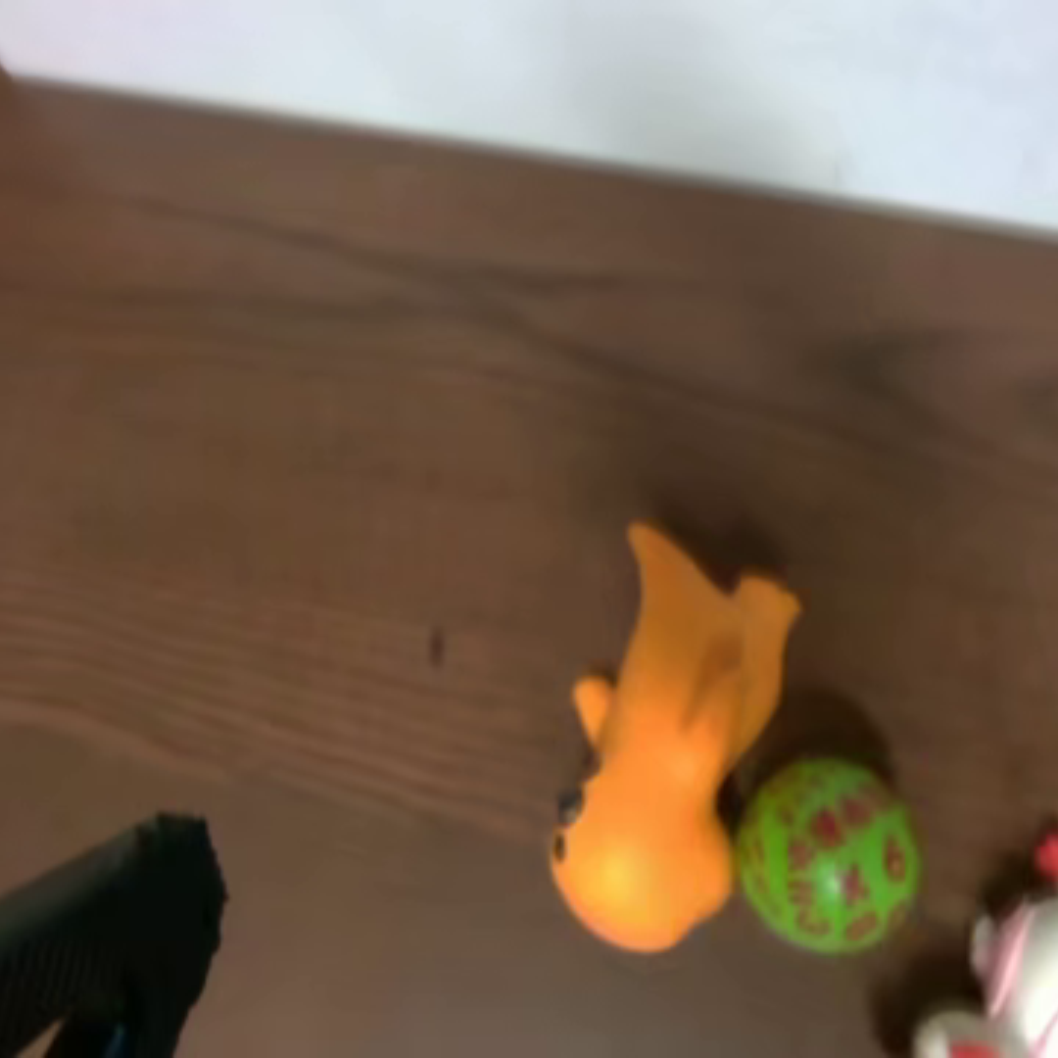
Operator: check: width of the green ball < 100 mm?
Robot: yes
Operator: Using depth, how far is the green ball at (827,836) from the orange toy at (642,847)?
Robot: 64 mm
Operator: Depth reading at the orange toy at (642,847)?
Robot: 329 mm
